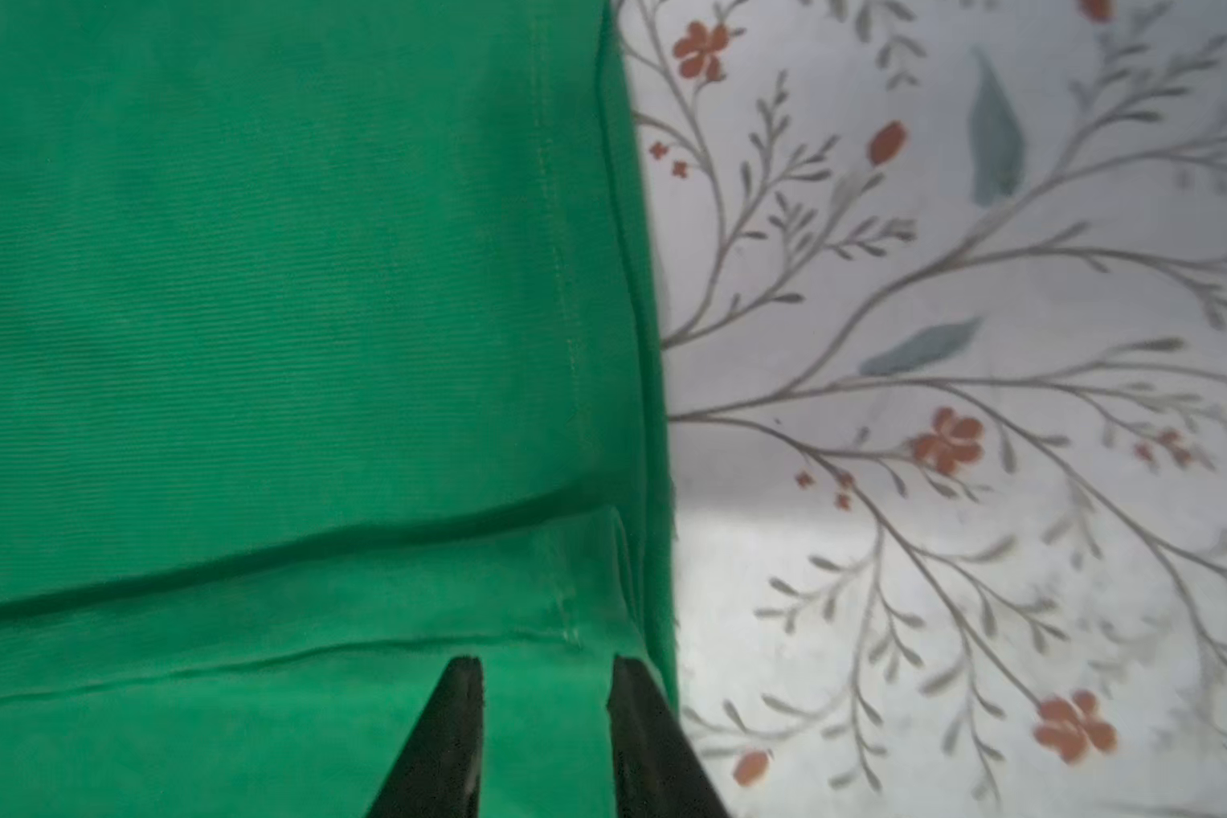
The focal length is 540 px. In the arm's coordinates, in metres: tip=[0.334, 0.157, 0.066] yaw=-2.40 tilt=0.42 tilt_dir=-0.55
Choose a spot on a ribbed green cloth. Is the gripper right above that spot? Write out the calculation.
Ribbed green cloth: at (223, 413)
Going straight down, the gripper lands at: (564, 575)
Gap right in the image ≈ -0.090 m
Gap up in the image ≈ 0.039 m
Image right, in the arm's axes = (cos(yaw), sin(yaw)) = (cos(-2.40), sin(-2.40)) = (-0.737, -0.675)
Image up, in the arm's axes = (-sin(yaw), cos(yaw)) = (0.675, -0.737)
Move = gap right * image right + gap up * image up = -0.090 * (-0.737, -0.675) + 0.039 * (0.675, -0.737) = (0.093, 0.032) m
New position = tip + move = (0.334, 0.157) + (0.093, 0.032) = (0.427, 0.189) m
Length of the move = sqrt(0.093^2 + 0.032^2) = 0.098 m
Lined up (within 0.02 m)? 0.098 >= 0.02, so no
